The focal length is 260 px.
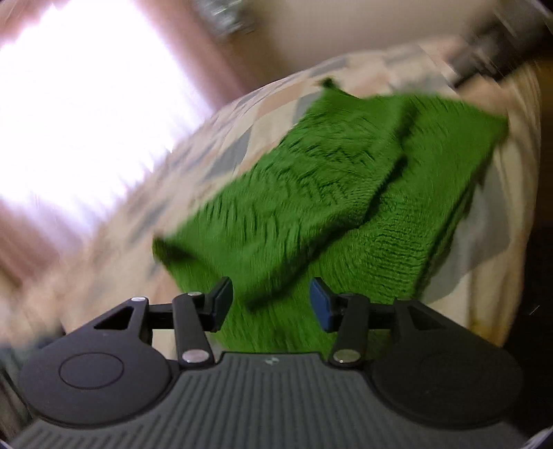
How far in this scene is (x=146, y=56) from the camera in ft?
4.96

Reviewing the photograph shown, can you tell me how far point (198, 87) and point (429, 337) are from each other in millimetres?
2173

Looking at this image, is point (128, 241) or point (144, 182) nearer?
point (128, 241)

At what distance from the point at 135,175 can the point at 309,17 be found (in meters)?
1.77

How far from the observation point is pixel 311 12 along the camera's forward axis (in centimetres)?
140.6

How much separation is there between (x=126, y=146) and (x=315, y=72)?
1527mm

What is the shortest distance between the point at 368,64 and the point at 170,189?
63.5 cm

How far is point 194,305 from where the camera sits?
9.4 centimetres

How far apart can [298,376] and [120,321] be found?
67mm

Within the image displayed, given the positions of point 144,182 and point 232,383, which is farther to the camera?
point 144,182

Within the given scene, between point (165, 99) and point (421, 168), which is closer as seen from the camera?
point (421, 168)

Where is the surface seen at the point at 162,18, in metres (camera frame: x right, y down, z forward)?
(-0.915, -1.661, 1.459)

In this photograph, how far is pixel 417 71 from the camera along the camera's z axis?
358 mm

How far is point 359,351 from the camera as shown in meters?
0.06

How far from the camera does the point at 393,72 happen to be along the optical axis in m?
0.41

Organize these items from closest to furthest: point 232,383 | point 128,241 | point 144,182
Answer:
point 232,383 → point 128,241 → point 144,182

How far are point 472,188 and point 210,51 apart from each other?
2.19 m

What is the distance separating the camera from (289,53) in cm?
189.5

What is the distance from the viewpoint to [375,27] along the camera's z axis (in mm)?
1241

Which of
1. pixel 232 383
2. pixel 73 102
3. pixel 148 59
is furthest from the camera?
pixel 148 59

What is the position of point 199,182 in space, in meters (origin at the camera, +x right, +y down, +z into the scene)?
(-0.170, -0.090, 0.563)

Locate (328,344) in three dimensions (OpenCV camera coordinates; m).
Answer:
(0.031, 0.072, 0.136)

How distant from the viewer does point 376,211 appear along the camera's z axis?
0.18m
